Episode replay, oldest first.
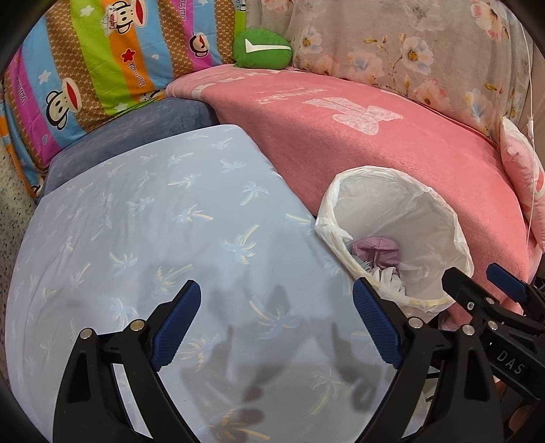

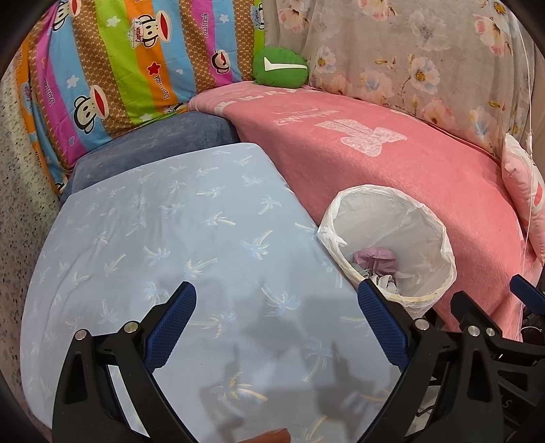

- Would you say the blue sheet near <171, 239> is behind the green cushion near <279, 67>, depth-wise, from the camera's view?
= no
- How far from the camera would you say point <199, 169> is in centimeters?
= 45.6
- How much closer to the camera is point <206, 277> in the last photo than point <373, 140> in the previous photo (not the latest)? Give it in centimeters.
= 9.4
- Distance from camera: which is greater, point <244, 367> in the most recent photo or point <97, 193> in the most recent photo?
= point <97, 193> in the most recent photo
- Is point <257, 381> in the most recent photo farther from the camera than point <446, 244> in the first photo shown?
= no
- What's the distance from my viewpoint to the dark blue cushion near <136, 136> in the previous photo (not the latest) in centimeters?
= 53.7
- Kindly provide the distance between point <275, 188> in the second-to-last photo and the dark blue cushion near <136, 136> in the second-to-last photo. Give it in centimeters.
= 56.8
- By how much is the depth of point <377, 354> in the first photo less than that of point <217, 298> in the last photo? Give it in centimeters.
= 8.6
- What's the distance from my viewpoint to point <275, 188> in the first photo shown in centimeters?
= 30.7
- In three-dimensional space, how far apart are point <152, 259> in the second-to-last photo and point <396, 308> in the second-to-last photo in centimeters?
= 24.7
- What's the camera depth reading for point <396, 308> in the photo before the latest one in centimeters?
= 8.0
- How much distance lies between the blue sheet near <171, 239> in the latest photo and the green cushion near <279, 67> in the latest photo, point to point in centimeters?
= 120.2
